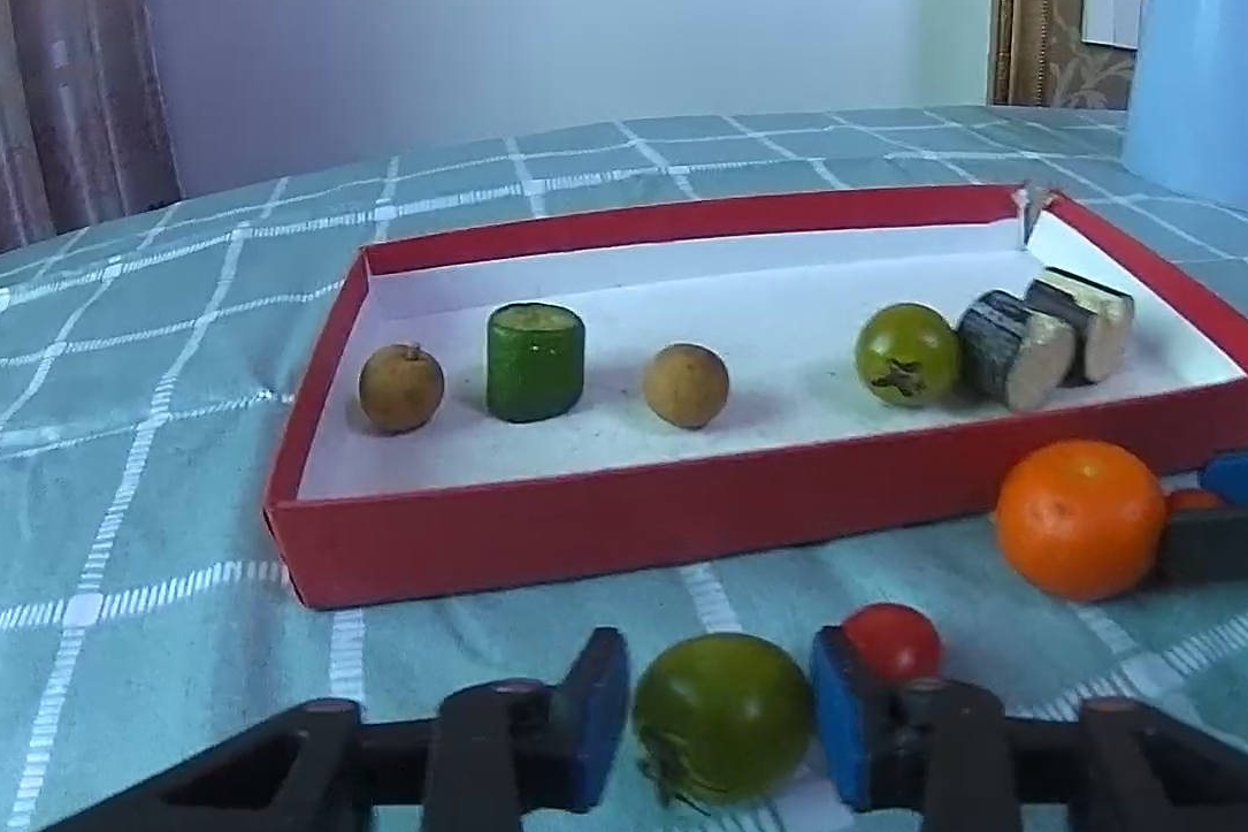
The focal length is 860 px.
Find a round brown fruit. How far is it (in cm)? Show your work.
Position in the image: (399, 383)
Endpoints: (401, 343), (401, 433)
Span in the image = 433 - 343 = 90 px
Physical span ≈ 2.8 cm
Depth = focal length · physical span / span in the image = 860 · 2.8 / 90 = 26.8 cm
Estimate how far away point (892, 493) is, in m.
0.21
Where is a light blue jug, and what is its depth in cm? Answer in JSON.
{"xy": [1223, 82], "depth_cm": 48.4}
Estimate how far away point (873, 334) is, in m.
0.27
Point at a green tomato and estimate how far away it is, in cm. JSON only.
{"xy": [719, 705], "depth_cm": 13.6}
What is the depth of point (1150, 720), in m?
0.09
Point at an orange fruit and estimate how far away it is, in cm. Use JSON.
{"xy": [1082, 513], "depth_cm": 18.6}
